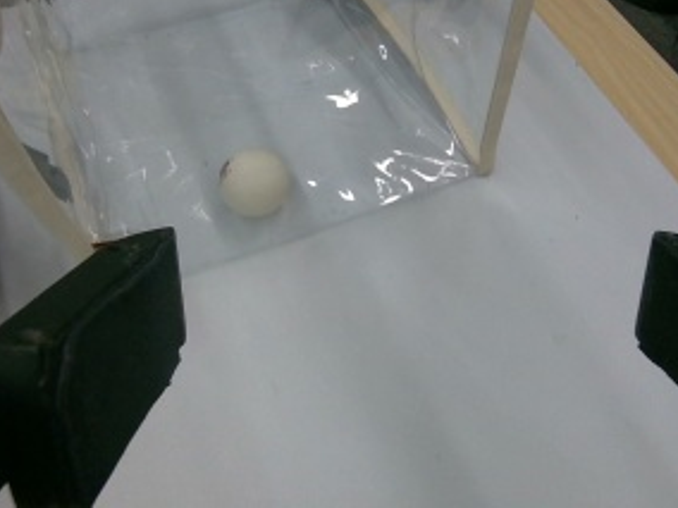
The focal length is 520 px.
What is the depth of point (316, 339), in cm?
28.5
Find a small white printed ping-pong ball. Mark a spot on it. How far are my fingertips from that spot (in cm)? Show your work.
Where the fingertips would meet: pixel (407, 251), depth ≈ 11.2 cm
Small white printed ping-pong ball: pixel (254, 172), depth ≈ 29.2 cm
Ahead = object depth - fingertip depth = 29.2 - 11.2 = 18.0 cm
Right of the fingertips ≈ -7.2 cm
Down from the fingertips ≈ -3.4 cm
Straight-line distance = sqrt(ahead^2 + right^2 + down^2) = sqrt(18.0^2 + (-7.2)^2 + (-3.4)^2) = 19.7 cm
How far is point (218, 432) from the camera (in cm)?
25.8
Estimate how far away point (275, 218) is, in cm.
31.9
